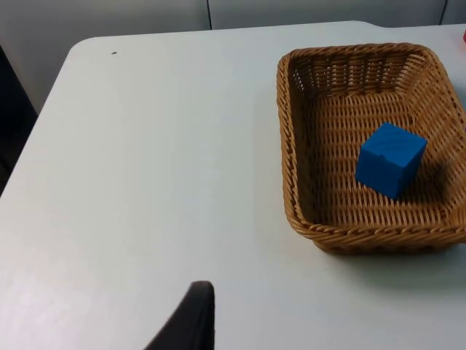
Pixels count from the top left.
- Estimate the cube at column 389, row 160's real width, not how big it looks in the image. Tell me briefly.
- Maybe 6.7 cm.
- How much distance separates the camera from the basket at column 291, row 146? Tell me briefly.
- Maybe 48.3 cm.
